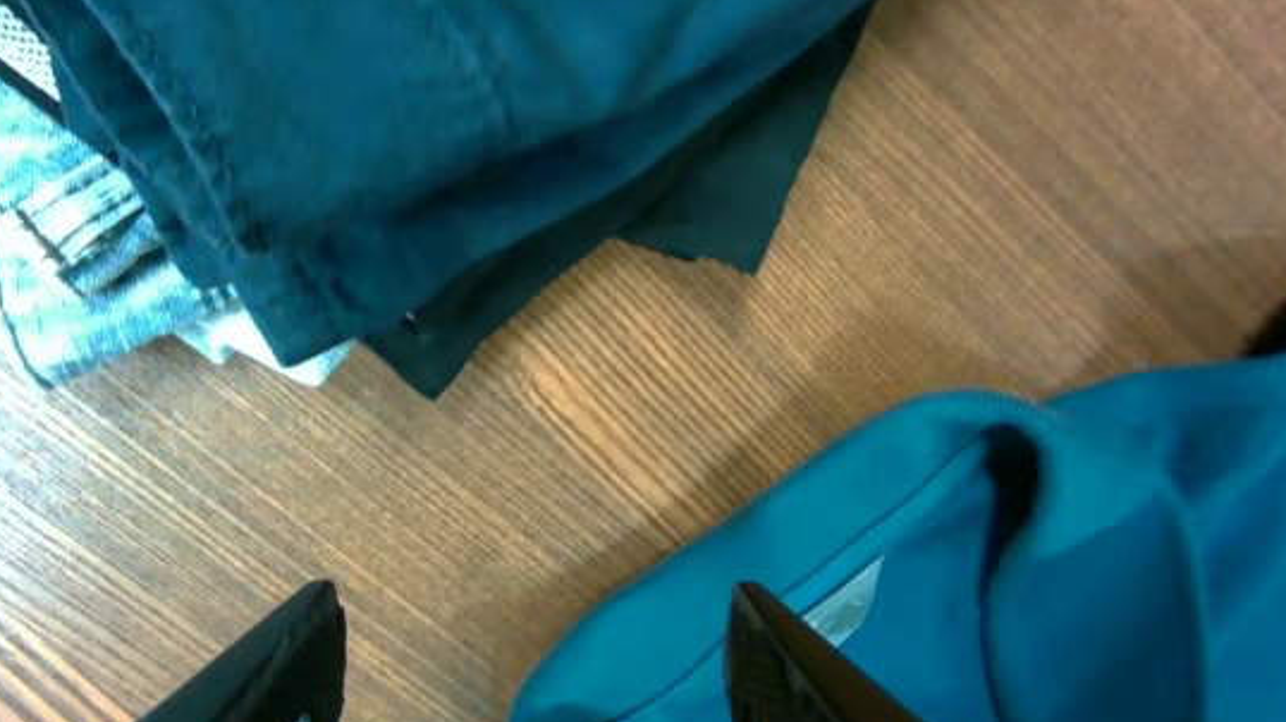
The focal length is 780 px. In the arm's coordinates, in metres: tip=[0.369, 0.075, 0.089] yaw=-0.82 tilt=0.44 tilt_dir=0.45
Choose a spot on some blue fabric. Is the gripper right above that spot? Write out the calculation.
Blue fabric: at (1079, 522)
Where the gripper would land: (482, 465)
Error right in the picture ≈ 0.147 m
Error up in the picture ≈ -0.013 m
Picture right, in the arm's axes = (cos(yaw), sin(yaw)) = (cos(-0.82), sin(-0.82)) = (0.682, -0.731)
Picture up, in the arm's axes = (-sin(yaw), cos(yaw)) = (0.731, 0.682)
Move = error right · picture right + error up · picture up = 0.147 · (0.682, -0.731) + (-0.013) · (0.731, 0.682) = (0.091, -0.116) m
Goal = tip + move = (0.369, 0.075) + (0.091, -0.116) = (0.460, -0.041) m
Distance to move = √(0.091² + (-0.116)²) = 0.147 m
Lined up (within 0.02 m)? 0.147 ≥ 0.02, so no
